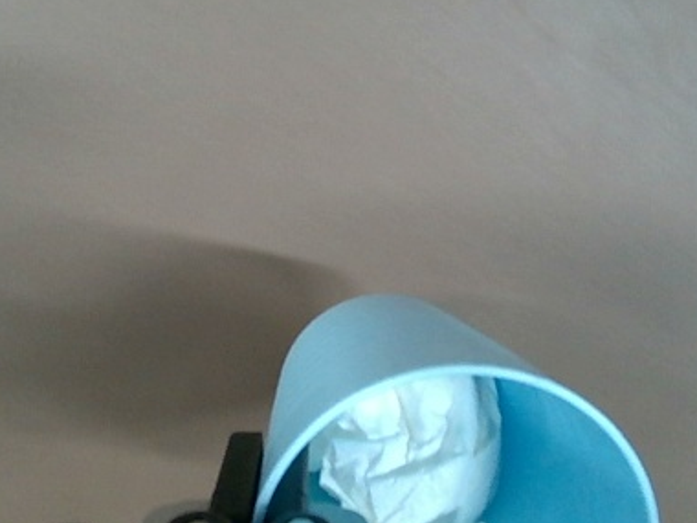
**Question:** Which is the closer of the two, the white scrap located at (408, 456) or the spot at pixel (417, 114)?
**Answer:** the white scrap located at (408, 456)

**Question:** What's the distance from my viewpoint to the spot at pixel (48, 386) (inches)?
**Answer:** 9.4 in

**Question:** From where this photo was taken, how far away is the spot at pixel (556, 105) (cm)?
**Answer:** 23.5 cm

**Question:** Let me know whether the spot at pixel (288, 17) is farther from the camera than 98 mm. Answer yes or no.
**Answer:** yes

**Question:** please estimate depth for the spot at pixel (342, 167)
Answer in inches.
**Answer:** 9.1 in

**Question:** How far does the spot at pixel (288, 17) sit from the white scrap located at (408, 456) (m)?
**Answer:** 0.133 m

